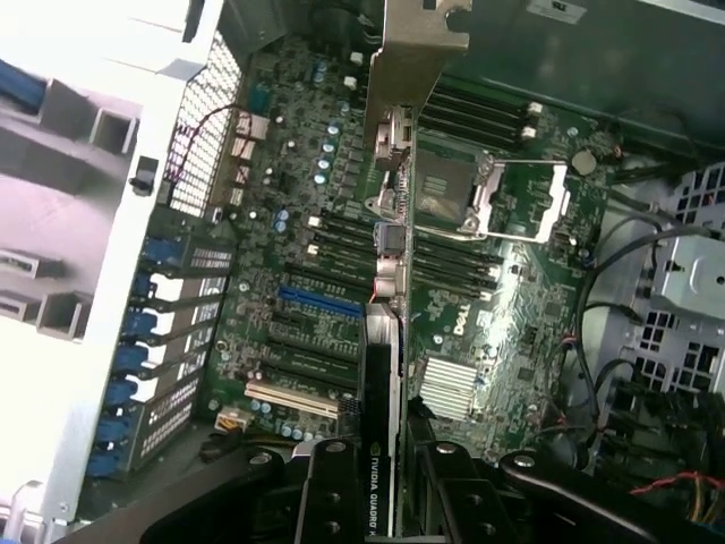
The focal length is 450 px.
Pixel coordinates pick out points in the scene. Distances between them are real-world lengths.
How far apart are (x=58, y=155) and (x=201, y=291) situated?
0.170 meters

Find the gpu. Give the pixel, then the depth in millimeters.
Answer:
(380,375), 136 millimeters

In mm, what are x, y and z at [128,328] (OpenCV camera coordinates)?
(-128, 28, 244)

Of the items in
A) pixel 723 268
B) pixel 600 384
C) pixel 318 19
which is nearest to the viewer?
pixel 723 268

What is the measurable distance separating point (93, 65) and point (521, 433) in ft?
1.582

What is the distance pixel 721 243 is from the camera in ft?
0.945

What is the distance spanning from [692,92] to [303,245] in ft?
0.964

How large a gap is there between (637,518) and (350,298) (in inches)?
11.54

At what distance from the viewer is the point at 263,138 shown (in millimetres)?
335

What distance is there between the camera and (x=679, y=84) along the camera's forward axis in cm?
29.0

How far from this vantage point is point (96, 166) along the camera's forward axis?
377 millimetres

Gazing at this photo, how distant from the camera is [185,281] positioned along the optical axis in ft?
0.893

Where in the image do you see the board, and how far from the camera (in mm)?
[487,307], 368 mm

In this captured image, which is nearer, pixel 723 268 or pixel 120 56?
pixel 723 268

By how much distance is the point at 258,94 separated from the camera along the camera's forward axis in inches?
13.90

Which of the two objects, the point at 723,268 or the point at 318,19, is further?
the point at 318,19

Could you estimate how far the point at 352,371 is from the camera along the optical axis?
1.198 ft

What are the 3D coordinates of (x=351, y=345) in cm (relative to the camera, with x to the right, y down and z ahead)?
(-0.8, 5.6, 36.6)

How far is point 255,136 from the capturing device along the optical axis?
33.4 centimetres
